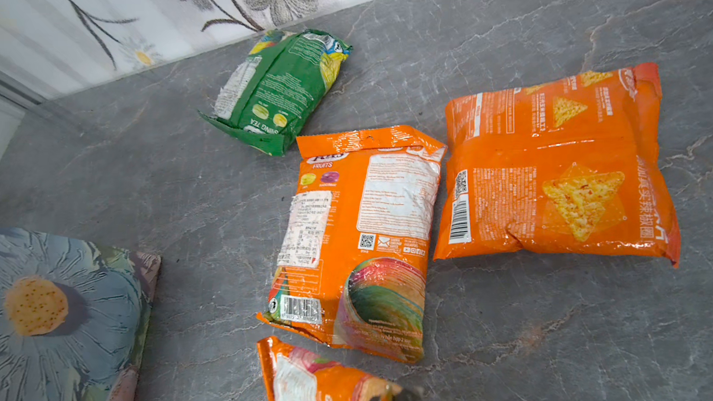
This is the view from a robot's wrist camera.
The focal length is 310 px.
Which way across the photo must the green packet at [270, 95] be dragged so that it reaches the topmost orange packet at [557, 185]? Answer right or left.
right
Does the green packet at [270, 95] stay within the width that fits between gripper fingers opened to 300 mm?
yep
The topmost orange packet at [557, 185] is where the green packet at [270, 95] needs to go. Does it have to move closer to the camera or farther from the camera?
closer
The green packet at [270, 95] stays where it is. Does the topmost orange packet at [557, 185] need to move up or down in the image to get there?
up
